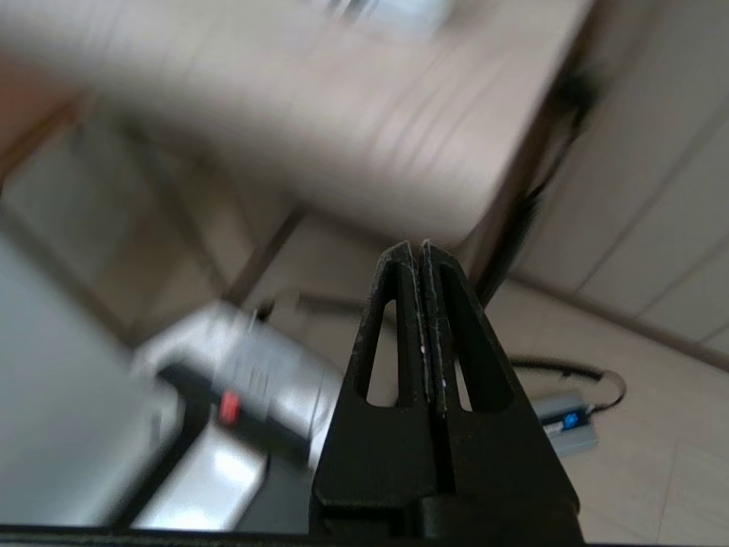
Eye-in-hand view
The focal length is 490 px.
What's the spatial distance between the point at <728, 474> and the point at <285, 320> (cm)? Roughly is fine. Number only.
87

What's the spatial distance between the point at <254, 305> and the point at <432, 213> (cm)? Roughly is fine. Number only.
84

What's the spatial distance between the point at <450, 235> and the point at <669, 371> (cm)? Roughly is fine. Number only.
83

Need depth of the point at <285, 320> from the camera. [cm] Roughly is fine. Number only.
107

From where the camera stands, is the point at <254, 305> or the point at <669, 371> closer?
point at <669, 371>

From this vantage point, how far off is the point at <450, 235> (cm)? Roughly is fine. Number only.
27

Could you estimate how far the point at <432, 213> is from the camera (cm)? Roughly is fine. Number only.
27

